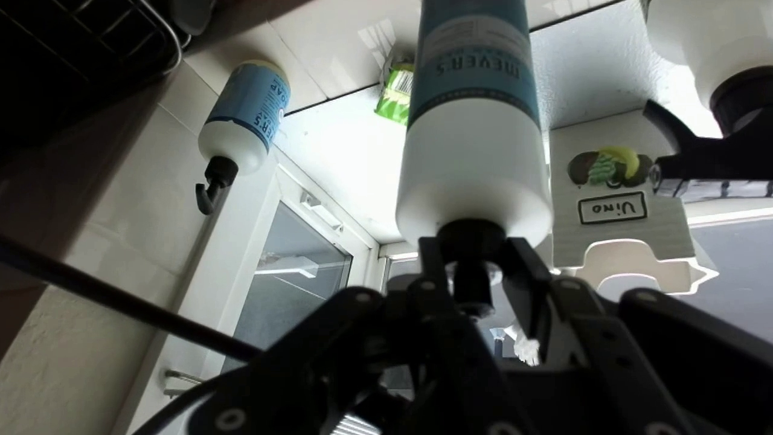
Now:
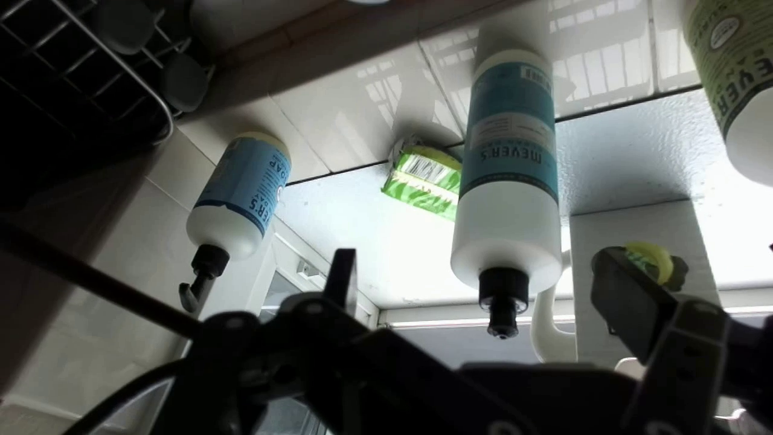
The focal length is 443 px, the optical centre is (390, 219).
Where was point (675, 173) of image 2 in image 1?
[641, 79]
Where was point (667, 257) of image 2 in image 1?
[634, 156]
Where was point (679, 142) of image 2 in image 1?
[642, 46]
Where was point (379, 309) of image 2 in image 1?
[379, 244]
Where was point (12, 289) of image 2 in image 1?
[45, 207]
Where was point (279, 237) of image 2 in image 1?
[282, 168]
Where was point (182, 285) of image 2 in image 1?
[198, 185]
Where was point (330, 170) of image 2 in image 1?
[326, 96]
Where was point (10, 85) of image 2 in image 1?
[25, 27]
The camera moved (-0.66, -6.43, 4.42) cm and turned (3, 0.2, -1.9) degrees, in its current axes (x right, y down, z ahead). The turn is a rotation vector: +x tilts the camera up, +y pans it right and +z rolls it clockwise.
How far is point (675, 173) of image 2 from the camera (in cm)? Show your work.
Same point in image 1: (641, 79)
Lens distortion: small
With the camera's turn undone = (641, 79) rotated by (-3, -0.2, 1.9) degrees = (639, 113)
Shift in y = 113 - 173 = -60 px
Pixels from centre = 113 - 219 = -106 px
Depth = (focal length * move down - pixels from centre * move ahead) / shift = (443 * (-6.43) - (-106) * 4.42) / (-60) = (-2848.49 - (-468.52)) / (-60) = -2379.97 / (-60) = 39.7 cm
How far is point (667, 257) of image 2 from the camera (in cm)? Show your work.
Same point in image 1: (634, 156)
Lens distortion: small
With the camera's turn undone = (634, 156) rotated by (-3, -0.2, 1.9) degrees = (632, 188)
Shift in y = 188 - 257 = -69 px
Pixels from centre = 188 - 219 = -31 px
Depth = (focal length * move down - pixels from centre * move ahead) / shift = (443 * (-6.43) - (-31) * 4.42) / (-69) = (-2848.49 - (-137.02)) / (-69) = -2711.47 / (-69) = 39.3 cm
